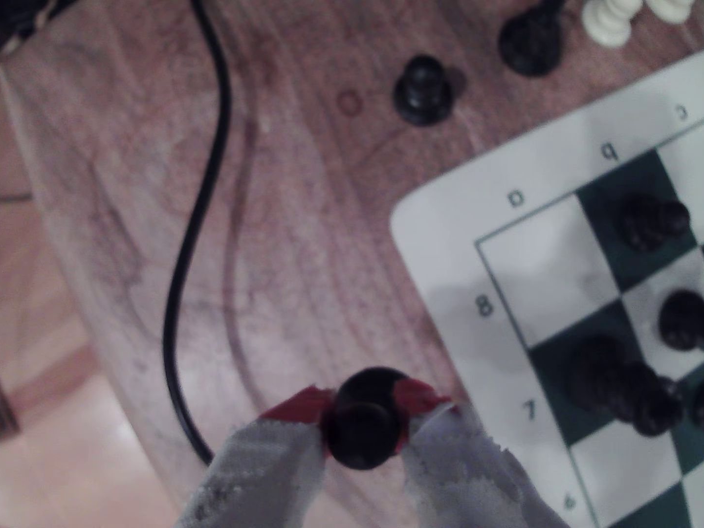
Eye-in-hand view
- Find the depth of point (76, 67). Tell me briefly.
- Around 19.1cm.
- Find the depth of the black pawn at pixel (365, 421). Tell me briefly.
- Around 10.3cm.
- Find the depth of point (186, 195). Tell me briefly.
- Around 18.8cm.
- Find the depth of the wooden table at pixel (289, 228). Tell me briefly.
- Around 18.5cm.
